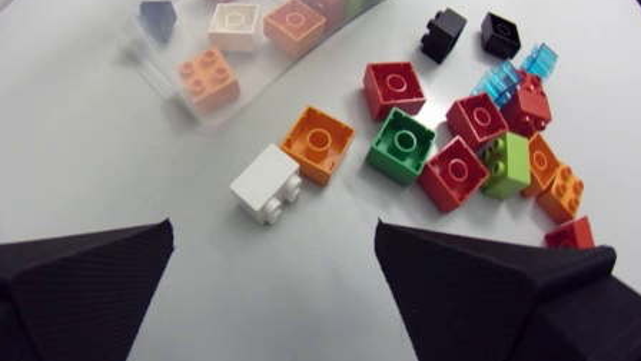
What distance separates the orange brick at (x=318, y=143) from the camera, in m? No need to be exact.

It's about 0.19 meters away.

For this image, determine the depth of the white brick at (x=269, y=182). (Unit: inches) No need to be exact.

Roughly 6 inches from the viewpoint.

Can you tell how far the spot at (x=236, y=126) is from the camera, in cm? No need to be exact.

Depth: 20 centimeters.

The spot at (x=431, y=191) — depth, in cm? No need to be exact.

It's roughly 19 centimeters from the lens.

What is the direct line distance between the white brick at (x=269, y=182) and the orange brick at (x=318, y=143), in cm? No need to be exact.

Straight line: 5 centimeters.

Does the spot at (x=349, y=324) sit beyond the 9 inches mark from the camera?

no

